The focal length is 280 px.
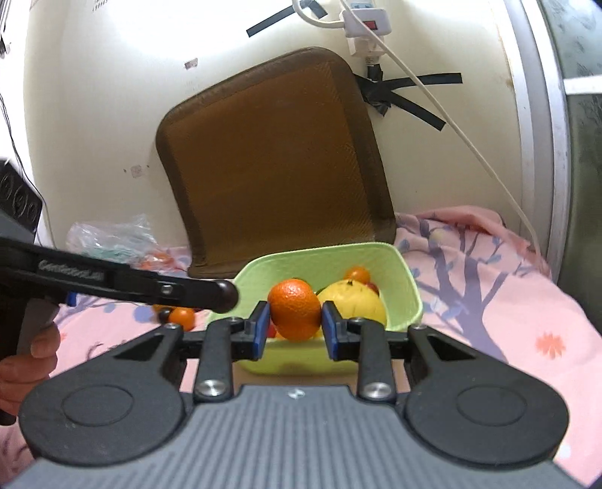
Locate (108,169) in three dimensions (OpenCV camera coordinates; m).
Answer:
(-0.443, -0.170, 0.551)

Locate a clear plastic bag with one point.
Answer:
[109,240]

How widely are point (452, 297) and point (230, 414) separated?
0.931 feet

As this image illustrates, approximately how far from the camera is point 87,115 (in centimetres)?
51.5

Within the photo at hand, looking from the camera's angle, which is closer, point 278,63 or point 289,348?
point 289,348

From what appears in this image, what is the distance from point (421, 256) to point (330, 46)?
1.148ft

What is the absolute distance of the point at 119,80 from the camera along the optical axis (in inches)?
18.37

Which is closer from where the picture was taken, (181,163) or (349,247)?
(349,247)

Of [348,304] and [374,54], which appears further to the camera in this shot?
[374,54]

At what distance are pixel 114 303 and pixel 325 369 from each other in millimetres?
392

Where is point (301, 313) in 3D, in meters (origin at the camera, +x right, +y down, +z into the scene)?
(0.004, 0.036, 0.135)

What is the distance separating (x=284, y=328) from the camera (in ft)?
0.449

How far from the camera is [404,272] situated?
24.7 centimetres

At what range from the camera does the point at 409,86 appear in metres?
0.365

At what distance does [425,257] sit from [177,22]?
618 millimetres

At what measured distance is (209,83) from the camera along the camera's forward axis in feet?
1.421

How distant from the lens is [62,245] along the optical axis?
2.306 ft

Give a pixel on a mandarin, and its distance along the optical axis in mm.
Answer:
(294,308), 135 mm

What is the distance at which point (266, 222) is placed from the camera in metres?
0.479
